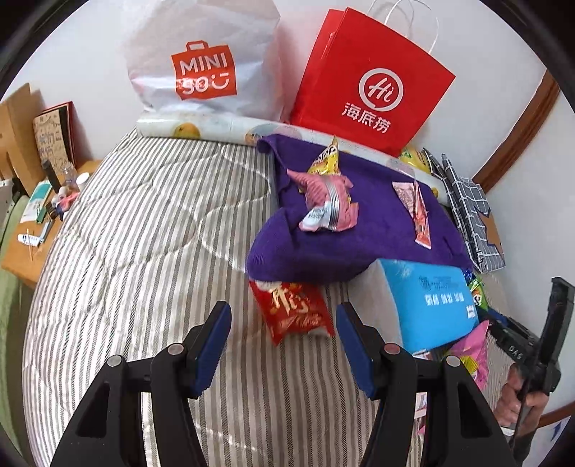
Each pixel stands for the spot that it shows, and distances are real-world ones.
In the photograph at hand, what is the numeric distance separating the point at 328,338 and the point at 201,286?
11.8 cm

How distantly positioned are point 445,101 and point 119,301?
70.9 centimetres

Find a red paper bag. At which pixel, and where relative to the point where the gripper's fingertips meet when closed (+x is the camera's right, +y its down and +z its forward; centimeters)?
[370, 83], offset (14.4, -30.8, 13.5)

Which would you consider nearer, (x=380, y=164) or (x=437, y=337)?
(x=437, y=337)

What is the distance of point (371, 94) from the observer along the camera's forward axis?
284 millimetres

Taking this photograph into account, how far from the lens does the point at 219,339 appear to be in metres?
0.087

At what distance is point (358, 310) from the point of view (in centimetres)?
19.3

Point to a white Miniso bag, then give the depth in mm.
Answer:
[205,68], 213 mm

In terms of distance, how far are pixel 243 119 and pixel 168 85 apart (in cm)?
13.2

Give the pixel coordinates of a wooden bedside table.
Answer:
(22,259)

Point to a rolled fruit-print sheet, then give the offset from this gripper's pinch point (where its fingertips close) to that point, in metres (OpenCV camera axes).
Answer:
(201,128), offset (-0.114, -0.206, 0.132)

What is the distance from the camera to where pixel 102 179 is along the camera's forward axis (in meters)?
0.201

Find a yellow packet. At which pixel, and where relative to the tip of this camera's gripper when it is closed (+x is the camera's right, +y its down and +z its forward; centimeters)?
[329,158], offset (5.8, -14.8, 12.4)

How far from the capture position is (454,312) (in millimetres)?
162

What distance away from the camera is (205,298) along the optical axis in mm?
171

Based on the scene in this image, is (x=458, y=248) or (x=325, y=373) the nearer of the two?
(x=325, y=373)

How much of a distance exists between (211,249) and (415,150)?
536 millimetres

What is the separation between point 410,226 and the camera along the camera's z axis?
31.4cm

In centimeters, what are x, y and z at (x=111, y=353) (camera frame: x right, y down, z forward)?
(-13.3, 8.1, 11.8)

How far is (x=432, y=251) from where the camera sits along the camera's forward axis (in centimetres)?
29.8

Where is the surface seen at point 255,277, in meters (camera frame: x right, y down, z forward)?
(-0.024, 0.024, 0.187)

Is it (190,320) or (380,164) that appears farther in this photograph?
(380,164)

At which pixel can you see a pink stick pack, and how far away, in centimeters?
[417, 208], 31.3 centimeters
